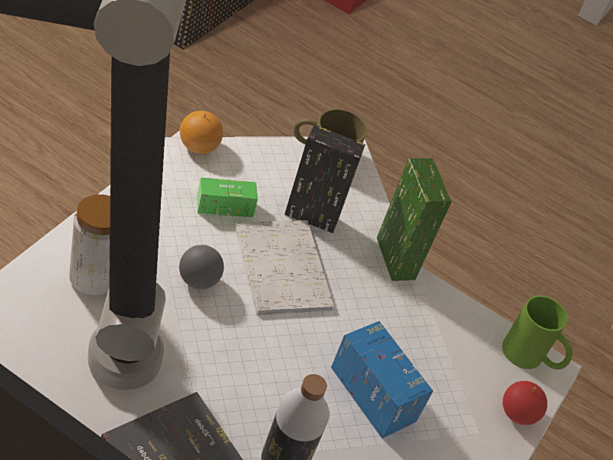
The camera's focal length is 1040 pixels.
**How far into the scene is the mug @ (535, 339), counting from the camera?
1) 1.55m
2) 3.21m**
1

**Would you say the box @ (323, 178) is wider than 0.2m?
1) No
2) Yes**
1

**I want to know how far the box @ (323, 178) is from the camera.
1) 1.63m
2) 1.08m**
1

